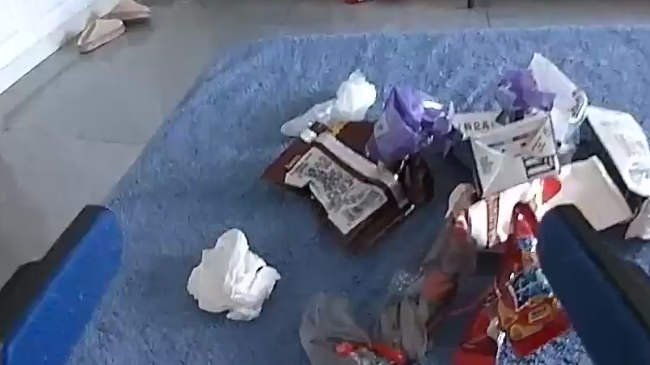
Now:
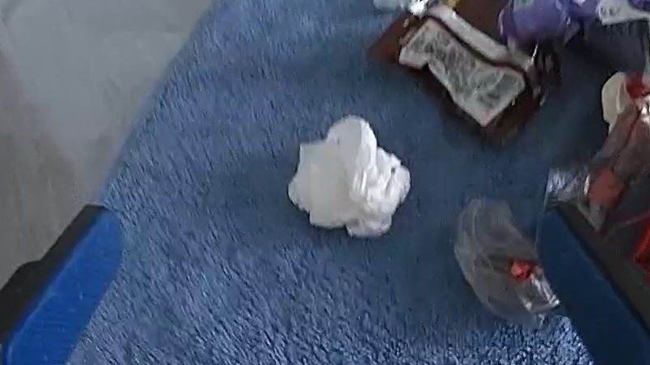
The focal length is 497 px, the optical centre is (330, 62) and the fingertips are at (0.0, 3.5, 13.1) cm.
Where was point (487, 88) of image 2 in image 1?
[355, 203]
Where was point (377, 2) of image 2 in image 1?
[284, 130]
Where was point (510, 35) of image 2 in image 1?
[377, 157]
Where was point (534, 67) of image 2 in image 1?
[399, 182]
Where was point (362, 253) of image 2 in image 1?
[238, 333]
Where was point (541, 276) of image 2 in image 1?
[365, 353]
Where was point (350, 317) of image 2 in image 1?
out of view
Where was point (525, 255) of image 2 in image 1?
[356, 338]
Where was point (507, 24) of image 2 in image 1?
[372, 148]
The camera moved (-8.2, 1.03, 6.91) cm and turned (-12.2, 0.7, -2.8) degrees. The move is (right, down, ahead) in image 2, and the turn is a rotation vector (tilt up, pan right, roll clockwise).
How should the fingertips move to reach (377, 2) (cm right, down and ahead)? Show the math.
Match in image 1: (284, 130)
Lens distortion: small
With the camera's turn undone = (284, 130) rotated by (12.2, -0.7, 2.8) degrees = (277, 21)
Disparity in x = 277 - 377 = -100 px
Pixels from centre = 277 - 330 = -53 px
Depth = (focal length × move right - pixels from centre × move ahead) / disparity = (497 × (-8.2) - (-53) × 6.91) / (-100) = (-4075.4 - (-366.23)) / (-100) = -3709.17 / (-100) = 37.1 cm
Right of the camera ≈ 3.6 cm
Down from the camera ≈ -4.6 cm
Offset = (right, down, depth) - fingertips = (3.6, -4.6, 37.1) - (0.0, 3.5, 13.1) = (3.6, -8.1, 24.0) cm
Is that point where the fingertips would close? no
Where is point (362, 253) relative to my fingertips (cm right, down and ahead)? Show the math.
Match in image 1: (238, 333)
Lens distortion: too large to triangulate
Depth by eye ≈ 22.7 cm
Right of the camera ≈ 1.5 cm
Down from the camera ≈ 9.2 cm
Offset = (right, down, depth) - fingertips = (1.5, 9.2, 22.7) - (0.0, 3.5, 13.1) = (1.5, 5.7, 9.6) cm
Is that point where the fingertips would close? no
